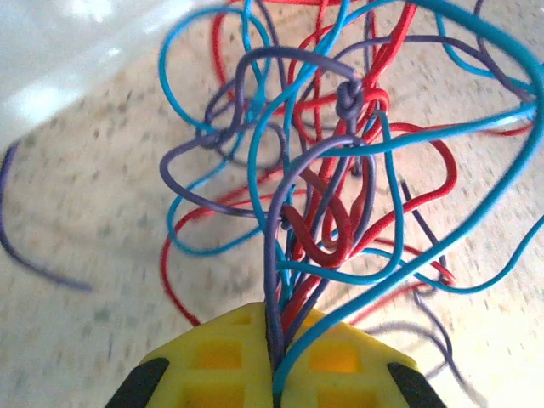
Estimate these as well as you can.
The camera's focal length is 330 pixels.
[request] Point (215, 23) is how far from point (485, 189) in cm?
[reply] About 13.9 cm apart.
[request] Point (69, 133) is how far from point (228, 66) in cm?
[reply] About 5.8 cm apart.
[request] Point (263, 167) is how far from point (275, 62) in cm?
[reply] About 4.1 cm apart.
[request] Point (228, 66) — depth in cm?
[reply] Maybe 12.1 cm.
[request] Along the camera's optical axis, how much farther is point (485, 189) than point (22, 220) in cm?
[reply] It's 5.5 cm farther away.
[request] What distance is point (275, 62) from the camera at in cm?
[reply] It's 12.6 cm away.
